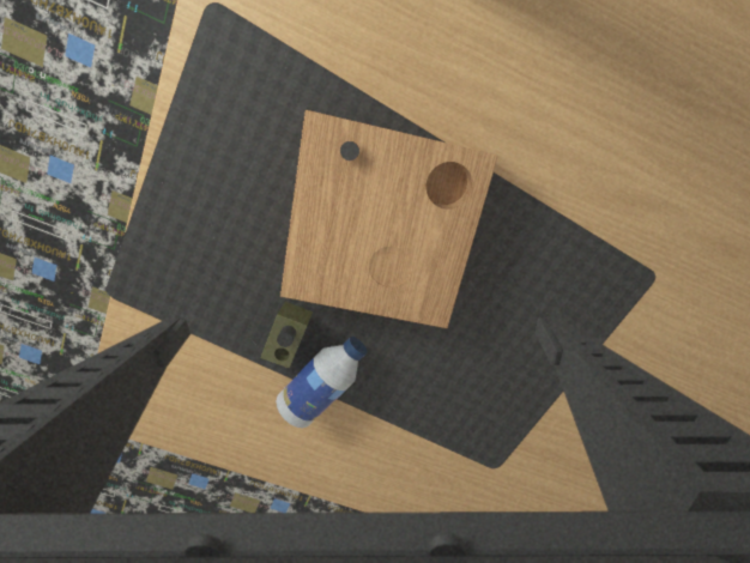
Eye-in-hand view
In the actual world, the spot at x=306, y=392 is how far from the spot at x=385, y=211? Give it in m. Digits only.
0.253

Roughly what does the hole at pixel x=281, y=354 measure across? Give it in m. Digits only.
0.019

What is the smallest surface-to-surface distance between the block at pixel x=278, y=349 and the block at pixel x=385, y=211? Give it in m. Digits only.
0.031

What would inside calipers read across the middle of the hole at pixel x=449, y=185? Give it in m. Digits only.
0.050

